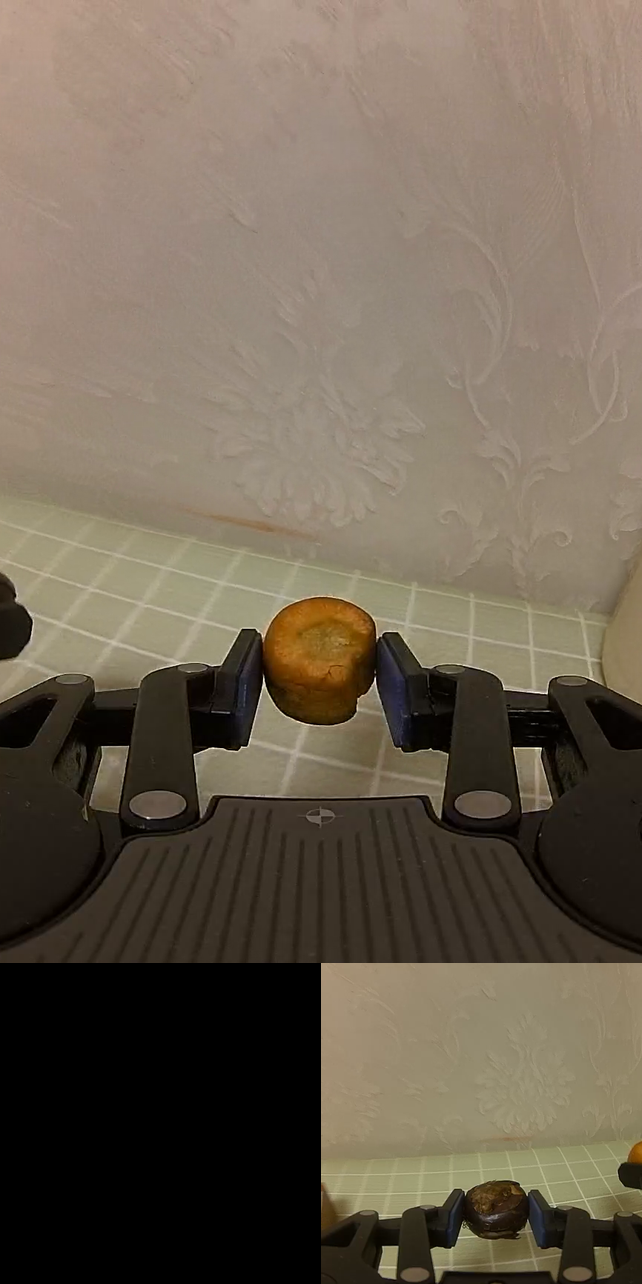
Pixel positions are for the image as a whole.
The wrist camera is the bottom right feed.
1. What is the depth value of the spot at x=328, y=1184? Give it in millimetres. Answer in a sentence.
The distance between the lens and the spot at x=328, y=1184 is 325 mm.
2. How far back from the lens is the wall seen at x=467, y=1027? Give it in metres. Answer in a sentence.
In camera coordinates, the wall seen at x=467, y=1027 has a depth of 0.331 m.
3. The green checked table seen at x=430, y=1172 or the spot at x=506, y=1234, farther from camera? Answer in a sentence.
As for the green checked table seen at x=430, y=1172 and the spot at x=506, y=1234, the farther away is the green checked table seen at x=430, y=1172.
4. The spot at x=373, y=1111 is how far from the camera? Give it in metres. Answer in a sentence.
The camera sees the spot at x=373, y=1111 at a depth of 0.370 m.
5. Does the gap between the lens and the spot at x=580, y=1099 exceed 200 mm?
yes
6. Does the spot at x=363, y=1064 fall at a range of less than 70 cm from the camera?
yes
